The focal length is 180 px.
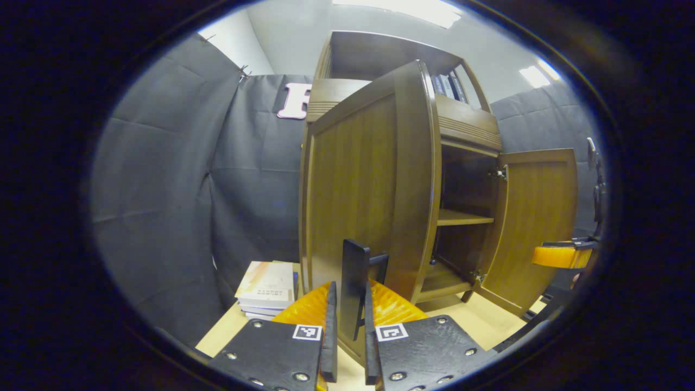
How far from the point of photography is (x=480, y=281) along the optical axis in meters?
0.41

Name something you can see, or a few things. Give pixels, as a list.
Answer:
- dark cloth wall [163,190]

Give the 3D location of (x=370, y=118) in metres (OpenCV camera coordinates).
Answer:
(0.026, -0.102, 0.175)

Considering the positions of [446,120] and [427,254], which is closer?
[427,254]

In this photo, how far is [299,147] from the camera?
0.87 meters

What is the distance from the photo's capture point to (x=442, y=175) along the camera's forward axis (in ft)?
2.43

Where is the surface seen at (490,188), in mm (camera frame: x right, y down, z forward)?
(473, -37, 428)

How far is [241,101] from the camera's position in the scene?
0.77 m

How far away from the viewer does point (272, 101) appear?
0.83 metres

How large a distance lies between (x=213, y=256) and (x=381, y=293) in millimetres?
1021

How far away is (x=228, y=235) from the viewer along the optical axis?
2.475ft

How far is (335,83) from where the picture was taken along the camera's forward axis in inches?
13.90

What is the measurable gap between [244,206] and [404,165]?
0.88 metres

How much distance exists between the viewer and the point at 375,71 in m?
0.60

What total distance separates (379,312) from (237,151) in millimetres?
990

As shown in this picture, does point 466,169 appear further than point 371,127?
Yes

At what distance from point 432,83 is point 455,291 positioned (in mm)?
917

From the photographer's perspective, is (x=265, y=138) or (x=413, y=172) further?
(x=265, y=138)
